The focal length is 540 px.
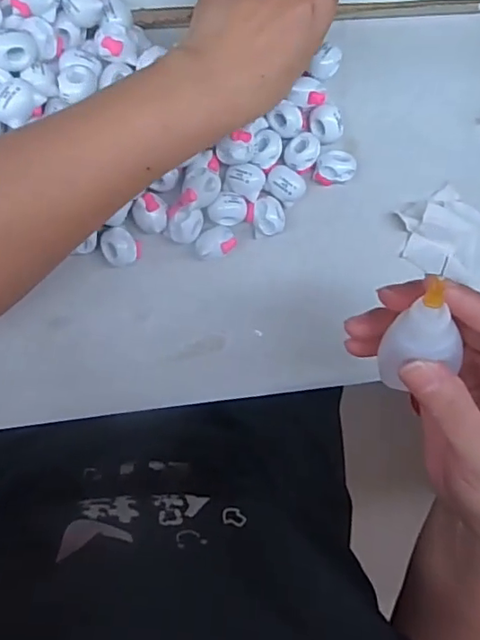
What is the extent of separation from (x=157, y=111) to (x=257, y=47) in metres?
0.059

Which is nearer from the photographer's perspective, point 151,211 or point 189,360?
point 151,211

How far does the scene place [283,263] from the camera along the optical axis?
360 millimetres

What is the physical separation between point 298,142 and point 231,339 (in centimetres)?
13.5

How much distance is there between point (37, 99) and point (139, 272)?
4.79 inches

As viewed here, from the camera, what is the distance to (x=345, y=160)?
1.105ft

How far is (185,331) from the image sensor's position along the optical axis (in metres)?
0.355

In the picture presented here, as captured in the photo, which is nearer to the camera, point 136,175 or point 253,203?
point 136,175

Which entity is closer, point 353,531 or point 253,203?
point 253,203

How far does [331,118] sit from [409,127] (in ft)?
0.204

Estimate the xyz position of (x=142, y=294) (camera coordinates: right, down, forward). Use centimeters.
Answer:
(-6.4, -1.8, 34.7)

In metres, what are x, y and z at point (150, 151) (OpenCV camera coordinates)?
(-0.040, -0.075, 0.229)

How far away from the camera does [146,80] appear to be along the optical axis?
234mm

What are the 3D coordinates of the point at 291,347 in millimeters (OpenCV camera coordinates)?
(33, 16, 368)

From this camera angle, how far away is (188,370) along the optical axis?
0.358 meters

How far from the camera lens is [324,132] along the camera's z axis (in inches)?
13.28

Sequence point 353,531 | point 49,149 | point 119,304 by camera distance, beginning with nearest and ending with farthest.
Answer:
1. point 49,149
2. point 119,304
3. point 353,531

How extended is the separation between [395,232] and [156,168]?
19.0 centimetres

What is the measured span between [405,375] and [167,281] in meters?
0.173

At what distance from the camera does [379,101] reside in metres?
0.353

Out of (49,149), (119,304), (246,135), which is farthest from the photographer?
(119,304)

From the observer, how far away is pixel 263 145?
0.331 meters

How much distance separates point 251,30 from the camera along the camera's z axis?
24.0cm
